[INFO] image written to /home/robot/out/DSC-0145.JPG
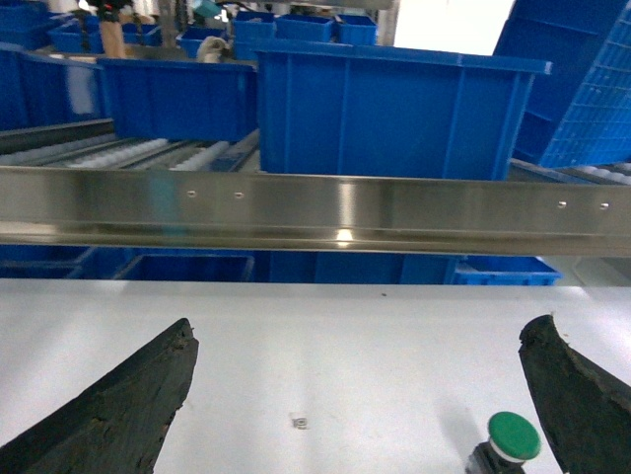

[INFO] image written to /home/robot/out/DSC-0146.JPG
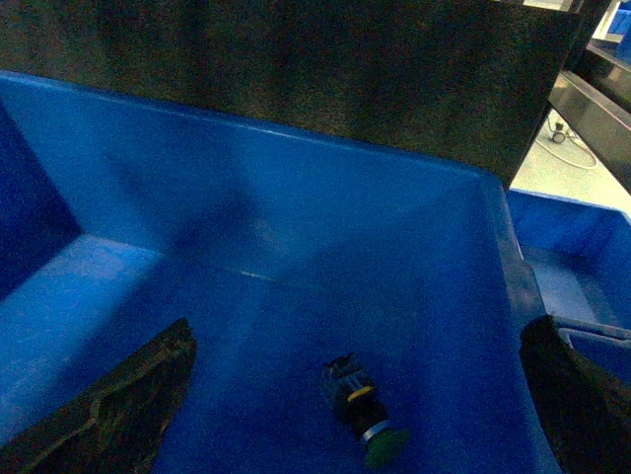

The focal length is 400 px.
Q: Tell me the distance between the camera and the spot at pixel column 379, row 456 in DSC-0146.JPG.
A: 271mm
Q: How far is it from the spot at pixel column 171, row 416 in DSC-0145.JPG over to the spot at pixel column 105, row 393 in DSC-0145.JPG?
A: 21mm
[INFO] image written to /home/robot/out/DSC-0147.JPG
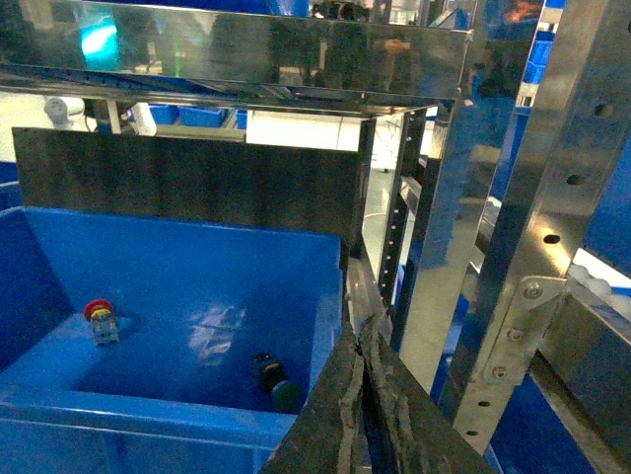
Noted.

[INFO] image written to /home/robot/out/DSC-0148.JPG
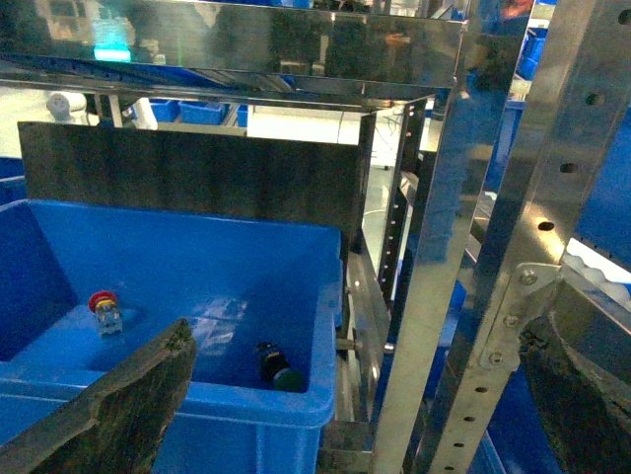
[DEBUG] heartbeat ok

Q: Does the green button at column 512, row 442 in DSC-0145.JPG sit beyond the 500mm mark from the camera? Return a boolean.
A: False
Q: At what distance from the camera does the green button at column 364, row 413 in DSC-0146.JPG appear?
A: 284mm
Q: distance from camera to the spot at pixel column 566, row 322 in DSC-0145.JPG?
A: 542mm
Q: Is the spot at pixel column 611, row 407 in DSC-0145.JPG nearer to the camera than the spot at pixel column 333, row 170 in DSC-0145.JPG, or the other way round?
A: The spot at pixel column 611, row 407 in DSC-0145.JPG
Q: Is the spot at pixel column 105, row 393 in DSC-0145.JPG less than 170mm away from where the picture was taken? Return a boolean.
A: True
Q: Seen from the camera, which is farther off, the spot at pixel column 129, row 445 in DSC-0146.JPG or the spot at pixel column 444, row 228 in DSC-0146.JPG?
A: The spot at pixel column 444, row 228 in DSC-0146.JPG
